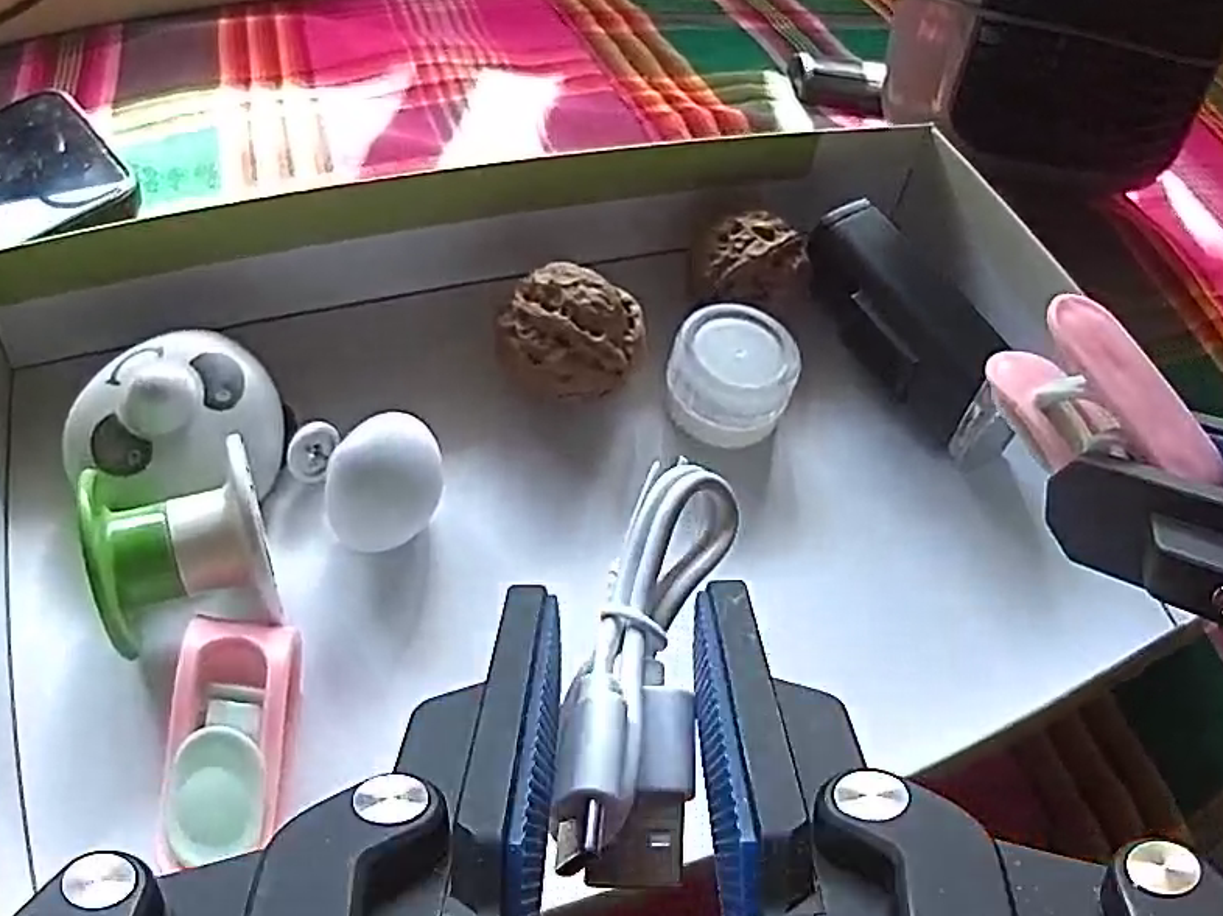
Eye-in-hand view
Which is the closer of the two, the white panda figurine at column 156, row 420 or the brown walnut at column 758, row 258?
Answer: the white panda figurine
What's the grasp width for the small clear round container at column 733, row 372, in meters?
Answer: 0.026m
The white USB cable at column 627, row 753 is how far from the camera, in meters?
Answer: 0.106m
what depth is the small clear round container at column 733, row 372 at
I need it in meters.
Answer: 0.196m
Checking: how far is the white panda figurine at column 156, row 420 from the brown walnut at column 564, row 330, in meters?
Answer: 0.080m
